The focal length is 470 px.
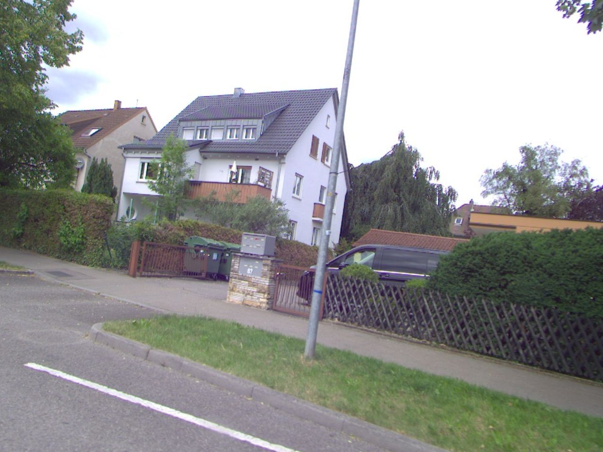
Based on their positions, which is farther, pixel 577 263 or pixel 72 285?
pixel 72 285

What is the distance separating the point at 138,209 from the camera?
31.3m

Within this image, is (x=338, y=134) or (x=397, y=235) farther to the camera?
(x=397, y=235)

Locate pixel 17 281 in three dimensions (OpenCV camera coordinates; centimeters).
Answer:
(-640, 120, 999)

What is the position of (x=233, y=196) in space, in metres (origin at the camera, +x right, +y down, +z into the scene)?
(-3.92, -1.60, 26.45)

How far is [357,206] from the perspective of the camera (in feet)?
124

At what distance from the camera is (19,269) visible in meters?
11.1

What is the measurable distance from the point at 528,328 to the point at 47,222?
13.6 metres

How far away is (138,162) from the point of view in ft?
97.0

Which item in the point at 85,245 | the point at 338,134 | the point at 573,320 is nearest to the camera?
the point at 338,134

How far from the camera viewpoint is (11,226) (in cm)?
1555

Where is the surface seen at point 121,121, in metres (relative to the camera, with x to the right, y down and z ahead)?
(-15.00, -8.38, 38.05)

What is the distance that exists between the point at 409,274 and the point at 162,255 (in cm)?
850

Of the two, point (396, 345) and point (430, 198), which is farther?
point (430, 198)

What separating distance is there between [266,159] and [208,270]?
1247 centimetres

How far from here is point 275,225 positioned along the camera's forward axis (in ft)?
74.9

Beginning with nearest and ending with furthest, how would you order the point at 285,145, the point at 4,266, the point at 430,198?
the point at 4,266 → the point at 285,145 → the point at 430,198

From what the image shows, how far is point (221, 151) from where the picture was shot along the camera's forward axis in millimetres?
28350

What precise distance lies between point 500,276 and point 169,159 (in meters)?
21.6

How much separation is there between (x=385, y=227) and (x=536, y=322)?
27565mm

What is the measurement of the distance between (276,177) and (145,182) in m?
8.65

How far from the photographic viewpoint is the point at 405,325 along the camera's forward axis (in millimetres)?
9378

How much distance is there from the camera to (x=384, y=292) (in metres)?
8.83
